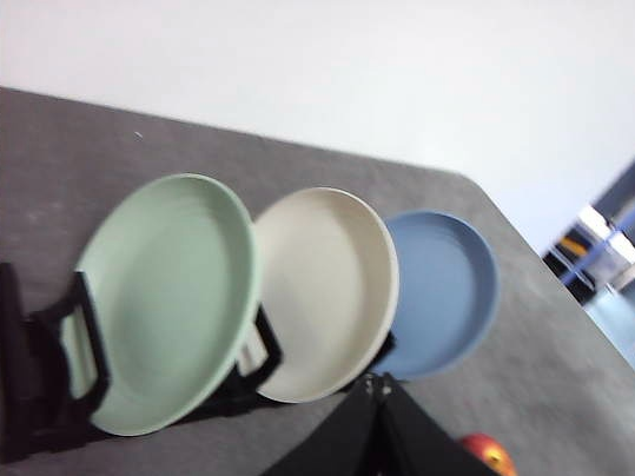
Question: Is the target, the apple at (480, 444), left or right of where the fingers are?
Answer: Right, I think.

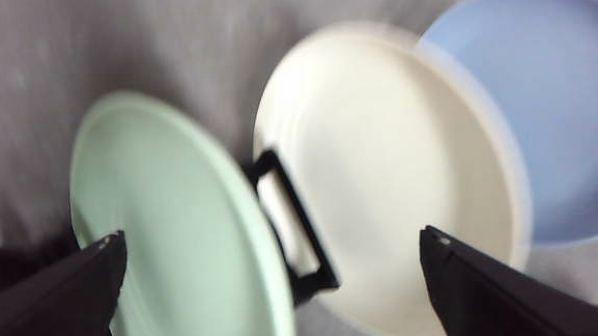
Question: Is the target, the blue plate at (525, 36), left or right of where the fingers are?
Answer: Right, I think.

